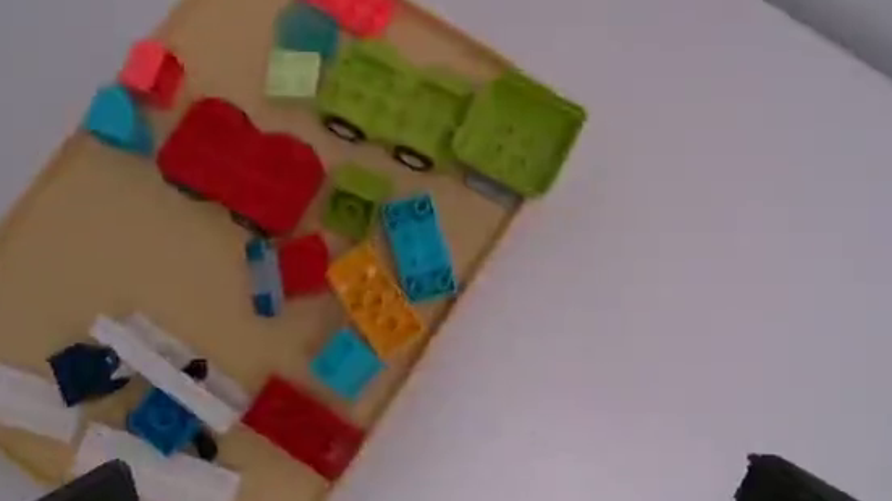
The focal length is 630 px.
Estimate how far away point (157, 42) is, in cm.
41.8
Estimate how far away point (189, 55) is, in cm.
41.9
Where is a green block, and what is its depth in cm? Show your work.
Pixel: (359, 189)
Opposite edges: (338, 234), (367, 170)
Size in the image = √((367 − 338)² + (234 − 170)²) = 70 px
Real size ≈ 4.3 cm
Distance from the camera = focal length × real size ÷ size in the image = 630 × 4.3 ÷ 70 = 38.7 cm
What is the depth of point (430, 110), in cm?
39.1
